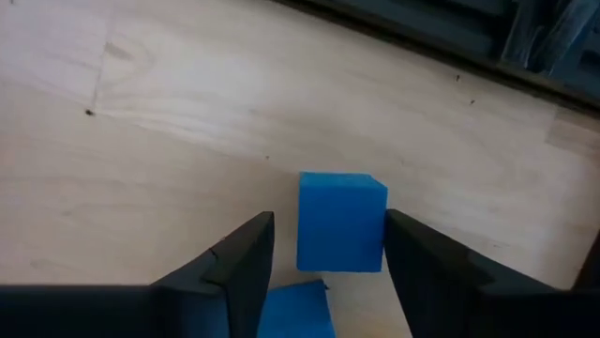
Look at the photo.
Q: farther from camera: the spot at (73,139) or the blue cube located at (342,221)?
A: The farther one is the spot at (73,139).
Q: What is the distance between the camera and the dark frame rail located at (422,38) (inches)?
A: Roughly 4.3 inches from the viewpoint.
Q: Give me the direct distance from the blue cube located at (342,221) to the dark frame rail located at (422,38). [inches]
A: My estimate is 2.8 inches.
